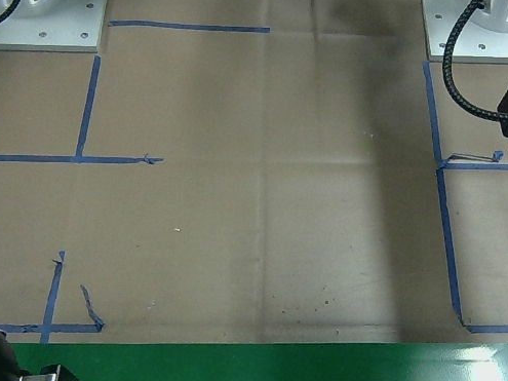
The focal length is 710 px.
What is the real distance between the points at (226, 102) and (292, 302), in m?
0.32
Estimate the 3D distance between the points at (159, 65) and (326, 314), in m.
0.46
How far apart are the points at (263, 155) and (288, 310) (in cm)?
23.0
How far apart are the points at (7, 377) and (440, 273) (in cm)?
52.4
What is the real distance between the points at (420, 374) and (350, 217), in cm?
25.0
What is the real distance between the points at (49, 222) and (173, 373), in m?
0.30
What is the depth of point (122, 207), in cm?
93.3
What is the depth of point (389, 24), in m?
1.10
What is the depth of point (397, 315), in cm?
87.1
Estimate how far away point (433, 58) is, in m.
1.08
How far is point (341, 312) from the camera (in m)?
0.87
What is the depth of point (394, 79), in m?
1.05
